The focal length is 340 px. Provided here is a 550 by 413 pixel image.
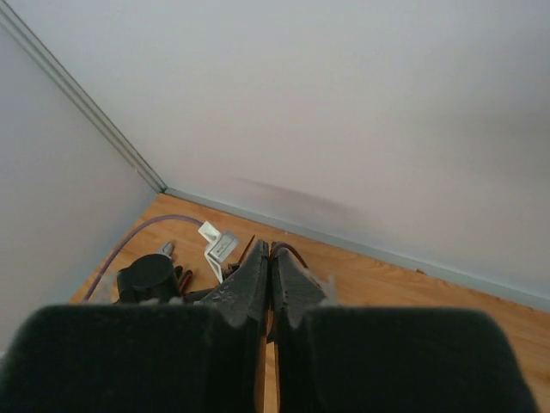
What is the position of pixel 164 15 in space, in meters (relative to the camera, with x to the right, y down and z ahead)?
(-0.146, -0.254, 0.447)

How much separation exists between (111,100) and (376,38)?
0.66 metres

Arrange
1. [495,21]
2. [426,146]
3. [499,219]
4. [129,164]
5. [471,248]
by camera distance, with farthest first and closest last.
1. [129,164]
2. [471,248]
3. [499,219]
4. [426,146]
5. [495,21]

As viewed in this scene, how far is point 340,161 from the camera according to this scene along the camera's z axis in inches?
19.38

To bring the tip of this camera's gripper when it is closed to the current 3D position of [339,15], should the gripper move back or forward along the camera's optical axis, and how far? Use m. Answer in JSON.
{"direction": "forward", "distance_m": 0.170}

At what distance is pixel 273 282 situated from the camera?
0.10m

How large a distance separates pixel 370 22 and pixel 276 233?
1.640 ft

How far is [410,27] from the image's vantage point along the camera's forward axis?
0.960 feet

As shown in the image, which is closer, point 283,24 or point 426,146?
point 283,24

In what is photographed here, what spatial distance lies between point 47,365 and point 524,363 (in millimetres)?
574

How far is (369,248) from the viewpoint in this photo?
639mm

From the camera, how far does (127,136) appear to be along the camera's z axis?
0.89 m

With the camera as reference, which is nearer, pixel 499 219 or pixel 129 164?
pixel 499 219

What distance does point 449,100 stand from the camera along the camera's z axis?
32.7 cm

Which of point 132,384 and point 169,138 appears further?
point 169,138

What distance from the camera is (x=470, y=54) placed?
0.28m

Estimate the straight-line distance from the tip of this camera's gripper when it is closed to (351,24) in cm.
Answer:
27.0

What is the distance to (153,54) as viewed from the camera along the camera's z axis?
0.53m

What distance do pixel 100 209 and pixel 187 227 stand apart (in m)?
0.27

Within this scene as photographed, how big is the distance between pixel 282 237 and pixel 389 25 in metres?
0.50

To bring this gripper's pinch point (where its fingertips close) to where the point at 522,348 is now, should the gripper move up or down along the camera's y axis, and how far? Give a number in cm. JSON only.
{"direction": "down", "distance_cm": 17.6}

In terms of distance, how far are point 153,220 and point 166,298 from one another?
56.3cm

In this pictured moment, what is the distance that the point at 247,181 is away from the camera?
713 millimetres

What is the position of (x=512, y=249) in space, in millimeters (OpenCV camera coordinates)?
(325, 62, 447)

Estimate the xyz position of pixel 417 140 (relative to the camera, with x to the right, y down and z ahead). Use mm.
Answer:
(168, -74, 388)

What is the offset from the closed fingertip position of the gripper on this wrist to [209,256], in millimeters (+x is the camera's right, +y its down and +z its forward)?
(-81, 53, 315)

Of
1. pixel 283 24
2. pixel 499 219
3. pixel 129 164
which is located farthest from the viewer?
pixel 129 164
